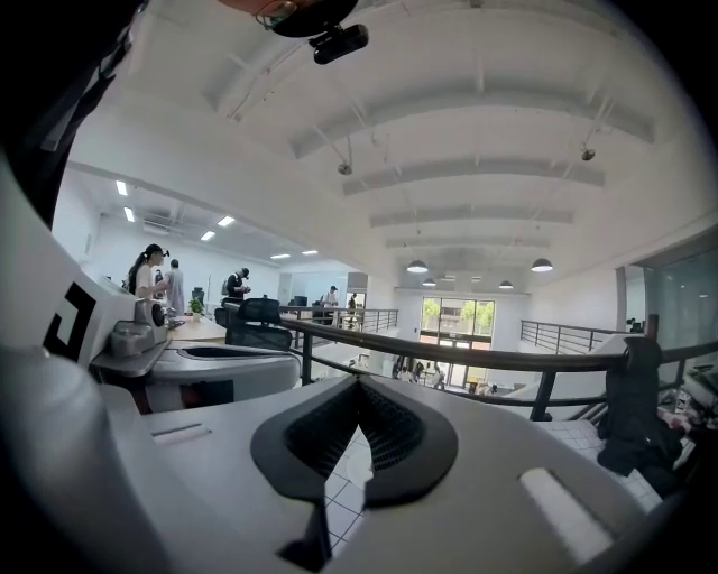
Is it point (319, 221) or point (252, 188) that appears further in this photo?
point (319, 221)

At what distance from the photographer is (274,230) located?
240.6 cm

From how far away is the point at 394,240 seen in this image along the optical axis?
5804 mm

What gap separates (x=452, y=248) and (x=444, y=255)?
0.405 meters

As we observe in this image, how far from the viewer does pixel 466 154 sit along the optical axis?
211.9 cm

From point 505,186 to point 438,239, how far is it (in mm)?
2726

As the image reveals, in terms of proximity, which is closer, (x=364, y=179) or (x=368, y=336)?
(x=368, y=336)

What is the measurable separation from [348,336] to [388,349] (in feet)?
0.806

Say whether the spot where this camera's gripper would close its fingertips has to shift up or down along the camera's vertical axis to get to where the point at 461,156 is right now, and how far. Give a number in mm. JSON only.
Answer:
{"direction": "up", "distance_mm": 2375}

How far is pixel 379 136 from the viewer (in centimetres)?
207.8

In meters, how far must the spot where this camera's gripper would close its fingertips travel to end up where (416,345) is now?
0.760

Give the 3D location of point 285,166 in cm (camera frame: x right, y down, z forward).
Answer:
(-126.4, -212.3, 236.4)

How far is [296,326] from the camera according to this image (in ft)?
3.738

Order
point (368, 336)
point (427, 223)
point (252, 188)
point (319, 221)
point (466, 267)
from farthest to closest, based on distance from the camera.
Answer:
point (466, 267)
point (427, 223)
point (319, 221)
point (252, 188)
point (368, 336)

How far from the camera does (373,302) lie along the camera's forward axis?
6011 mm

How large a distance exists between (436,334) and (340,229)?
5.399 meters

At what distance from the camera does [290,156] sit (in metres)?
2.252

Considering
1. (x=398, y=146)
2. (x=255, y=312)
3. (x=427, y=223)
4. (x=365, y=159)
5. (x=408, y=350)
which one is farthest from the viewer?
(x=427, y=223)

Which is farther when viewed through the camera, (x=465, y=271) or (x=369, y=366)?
(x=369, y=366)

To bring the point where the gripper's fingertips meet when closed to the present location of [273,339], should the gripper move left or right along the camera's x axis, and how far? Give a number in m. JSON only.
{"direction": "left", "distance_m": 0.595}

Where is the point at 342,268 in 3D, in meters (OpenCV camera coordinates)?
(-0.601, -0.790, 5.849)

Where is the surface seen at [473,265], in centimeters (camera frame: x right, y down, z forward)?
(407.9, -93.4, 537.0)

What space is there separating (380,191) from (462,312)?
17.002 ft

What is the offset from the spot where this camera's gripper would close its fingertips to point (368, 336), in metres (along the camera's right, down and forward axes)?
(0.054, 0.198, 0.802)

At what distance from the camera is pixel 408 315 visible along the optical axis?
22.309ft

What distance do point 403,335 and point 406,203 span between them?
5141 millimetres

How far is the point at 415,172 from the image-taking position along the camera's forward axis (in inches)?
110.27
